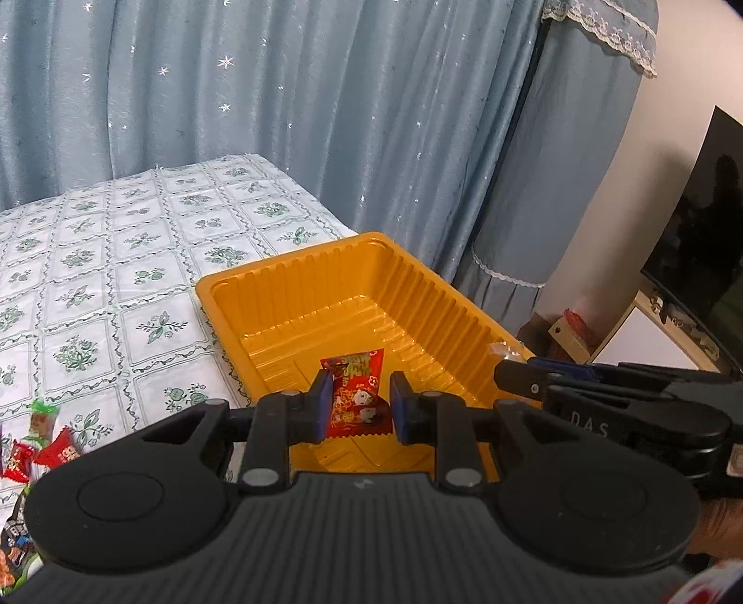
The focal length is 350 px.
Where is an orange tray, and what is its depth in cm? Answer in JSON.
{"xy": [290, 311], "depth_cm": 34.4}
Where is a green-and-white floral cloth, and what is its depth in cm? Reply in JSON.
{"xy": [107, 332], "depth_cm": 27.9}
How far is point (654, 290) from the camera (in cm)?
99.6
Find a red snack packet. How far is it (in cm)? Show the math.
Location: (360, 411)
Edge pixels: (353, 353), (359, 435)
Span in the image = sqrt((359 - 353)^2 + (435 - 353)^2) = 82 px
Real span ≈ 3.7 cm
Depth = focal length * real span / span in the image = 350 * 3.7 / 82 = 15.8 cm
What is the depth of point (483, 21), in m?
0.817
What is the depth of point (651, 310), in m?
0.922
